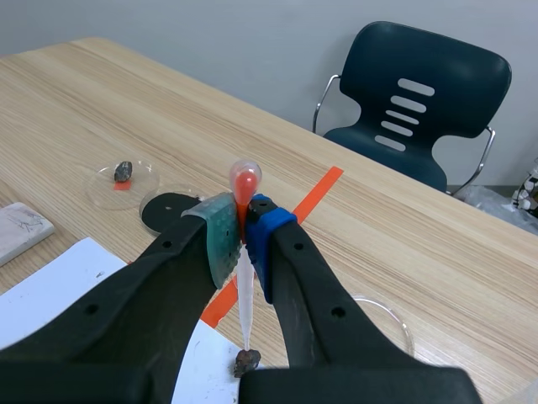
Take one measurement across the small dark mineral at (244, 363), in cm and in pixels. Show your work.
Actual size: about 2.1 cm
Endpoints: (234, 363), (258, 363)
Apparent size = 258 - 234 = 24 px
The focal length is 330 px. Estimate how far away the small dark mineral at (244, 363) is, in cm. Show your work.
Depth = focal length * actual size / apparent size = 330 * 2.1 / 24 = 28.9 cm
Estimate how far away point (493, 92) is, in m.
0.861
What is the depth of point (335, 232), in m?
0.437
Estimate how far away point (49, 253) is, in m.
0.354
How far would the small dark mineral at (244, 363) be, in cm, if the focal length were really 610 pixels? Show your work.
Depth = focal length * actual size / apparent size = 610 * 2.1 / 24 = 53.4 cm
